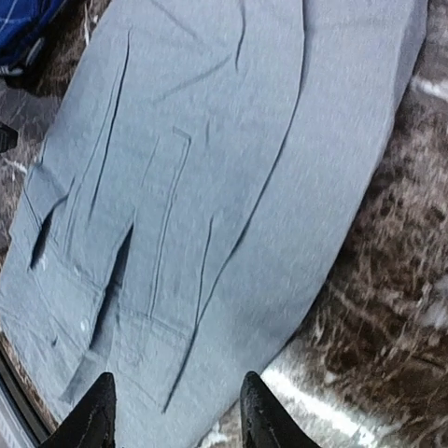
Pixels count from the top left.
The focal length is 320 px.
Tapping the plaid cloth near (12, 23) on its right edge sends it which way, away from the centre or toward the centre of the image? Away from the centre
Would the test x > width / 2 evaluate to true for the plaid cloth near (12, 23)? No
